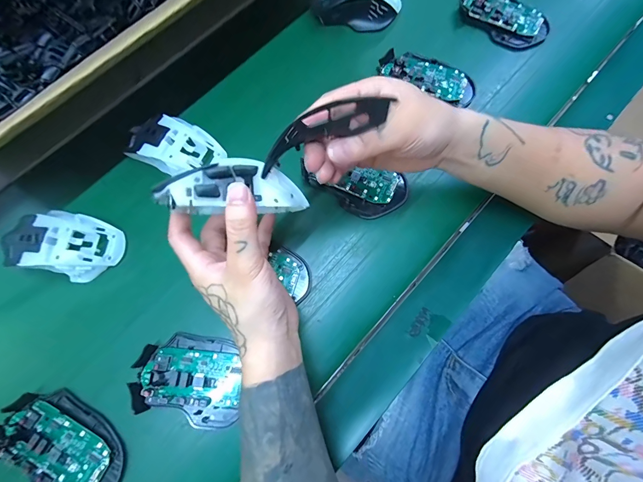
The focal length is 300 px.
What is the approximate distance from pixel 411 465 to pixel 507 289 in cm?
26.3

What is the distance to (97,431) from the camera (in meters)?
0.275

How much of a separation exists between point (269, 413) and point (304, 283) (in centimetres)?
12.5

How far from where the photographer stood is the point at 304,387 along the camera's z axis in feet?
0.782

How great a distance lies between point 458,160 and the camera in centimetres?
26.6

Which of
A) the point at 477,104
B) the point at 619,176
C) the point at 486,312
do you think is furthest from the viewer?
the point at 486,312

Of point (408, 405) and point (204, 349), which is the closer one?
point (204, 349)

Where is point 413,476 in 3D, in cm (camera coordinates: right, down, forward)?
(11.8, 30.3, 39.1)

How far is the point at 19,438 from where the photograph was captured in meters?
0.266

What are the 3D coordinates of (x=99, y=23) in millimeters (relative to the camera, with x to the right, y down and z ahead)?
(-210, -205, 288)

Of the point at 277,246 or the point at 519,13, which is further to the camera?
the point at 519,13

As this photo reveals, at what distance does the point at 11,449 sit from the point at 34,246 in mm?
176

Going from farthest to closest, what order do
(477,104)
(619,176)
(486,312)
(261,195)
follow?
1. (486,312)
2. (477,104)
3. (619,176)
4. (261,195)

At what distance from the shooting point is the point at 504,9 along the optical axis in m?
0.395

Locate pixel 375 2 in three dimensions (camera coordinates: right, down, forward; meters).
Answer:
(0.067, -0.294, 0.377)

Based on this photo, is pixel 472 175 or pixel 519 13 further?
pixel 519 13

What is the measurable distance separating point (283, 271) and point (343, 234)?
74 mm

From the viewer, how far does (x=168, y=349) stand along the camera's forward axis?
29.1cm

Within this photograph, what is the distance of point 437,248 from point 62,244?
379 millimetres

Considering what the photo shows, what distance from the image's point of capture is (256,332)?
8.51 inches

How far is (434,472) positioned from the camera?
386mm

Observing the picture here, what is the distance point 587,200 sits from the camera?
0.901 feet

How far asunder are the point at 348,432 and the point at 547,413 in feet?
0.565
